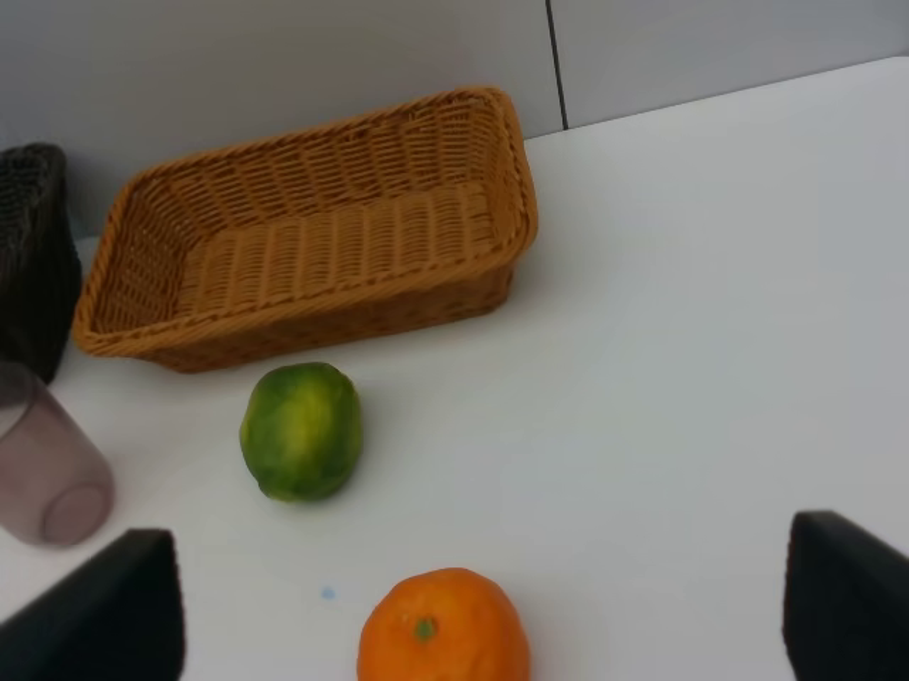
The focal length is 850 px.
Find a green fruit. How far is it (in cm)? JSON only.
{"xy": [300, 432], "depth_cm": 40.3}
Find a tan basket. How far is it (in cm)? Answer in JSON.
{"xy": [311, 240], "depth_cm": 57.2}
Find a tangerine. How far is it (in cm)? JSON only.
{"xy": [439, 630], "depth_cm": 31.0}
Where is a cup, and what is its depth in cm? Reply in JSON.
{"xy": [50, 477], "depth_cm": 41.0}
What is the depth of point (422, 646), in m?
0.308
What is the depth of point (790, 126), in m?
0.558
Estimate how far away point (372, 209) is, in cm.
58.5
